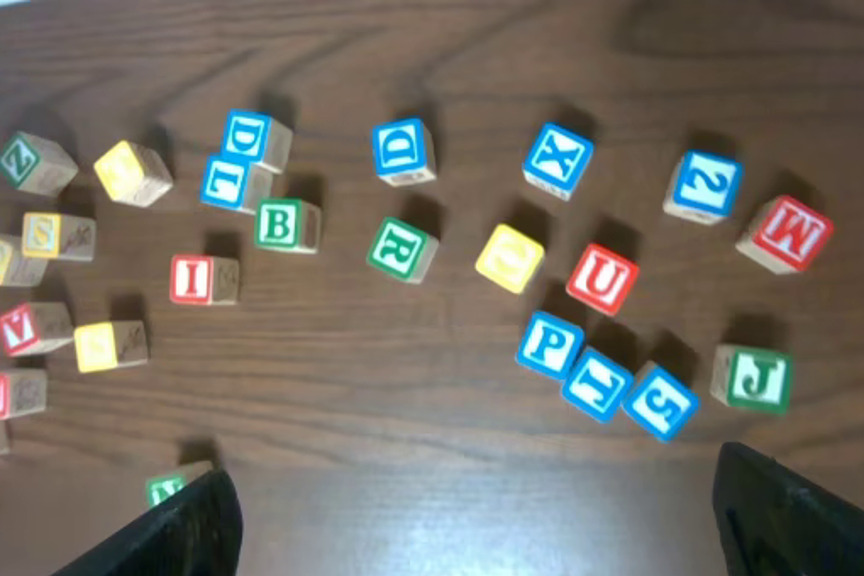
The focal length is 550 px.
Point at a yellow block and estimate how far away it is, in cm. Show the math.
Pixel: (94, 337)
Endpoints: (92, 326), (99, 369)
Size in the image = sqrt((99 - 92)^2 + (369 - 326)^2) = 44 px
Real size ≈ 2.9 cm
Distance = focal length * real size / size in the image = 550 * 2.9 / 44 = 36.2 cm
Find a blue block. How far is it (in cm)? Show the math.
Pixel: (553, 339)
Endpoints: (538, 372), (562, 320)
Size in the image = sqrt((562 - 538)^2 + (372 - 320)^2) = 57 px
Real size ≈ 3.2 cm
Distance = focal length * real size / size in the image = 550 * 3.2 / 57 = 30.9 cm
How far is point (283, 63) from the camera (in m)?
0.371
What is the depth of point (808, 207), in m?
0.308
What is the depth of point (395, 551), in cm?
35.5
